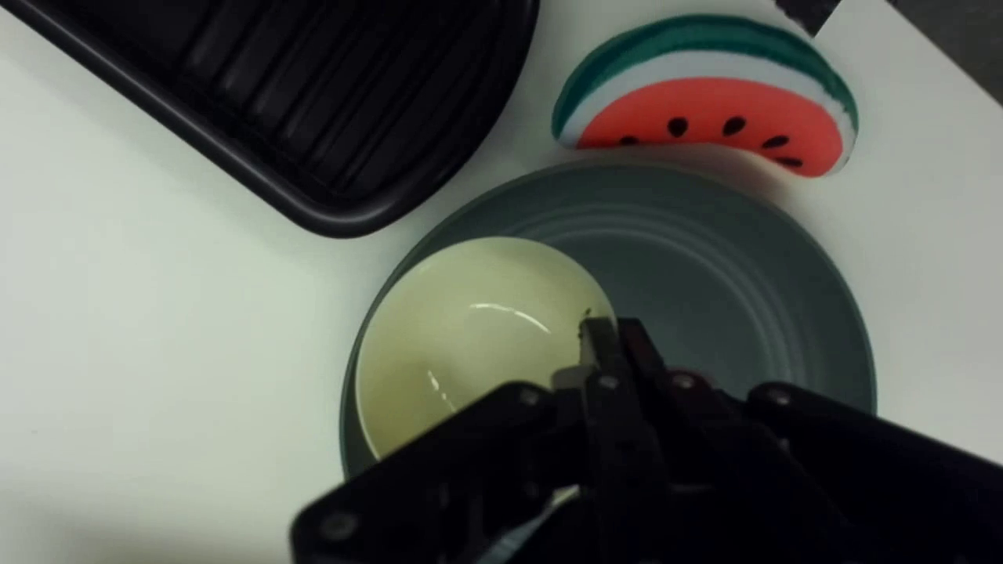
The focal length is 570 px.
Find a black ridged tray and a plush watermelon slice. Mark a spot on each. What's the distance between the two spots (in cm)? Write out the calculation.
Black ridged tray: pixel (335, 96), depth ~ 26.9 cm
Plush watermelon slice: pixel (705, 79), depth ~ 22.7 cm
Gap across the image ~ 15.8 cm
Depth gap = 26.9 - 22.7 = 4.2 cm
Distance = sqrt(gap across the image**2 + depth gap**2) = sqrt(15.8**2 + 4.2**2) = 16.3 cm
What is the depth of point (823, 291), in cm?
26.4
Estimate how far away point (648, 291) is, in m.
0.285
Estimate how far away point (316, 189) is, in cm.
26.8
